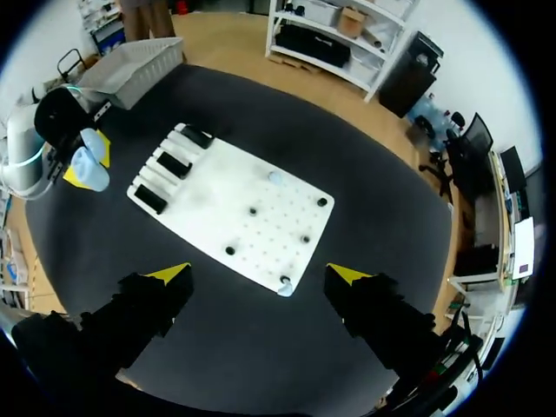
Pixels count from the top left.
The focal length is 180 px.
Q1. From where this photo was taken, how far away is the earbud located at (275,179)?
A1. I'd estimate 26.0 cm.

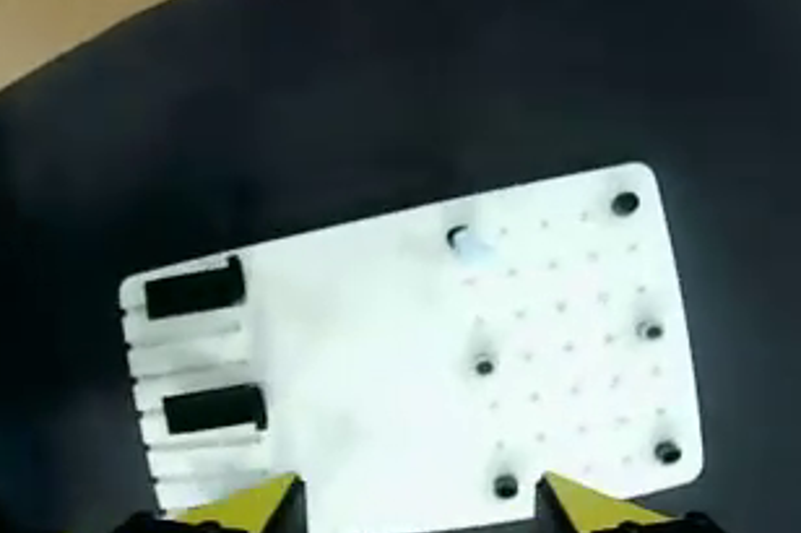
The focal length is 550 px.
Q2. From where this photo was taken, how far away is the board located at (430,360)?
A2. I'd estimate 26.2 cm.

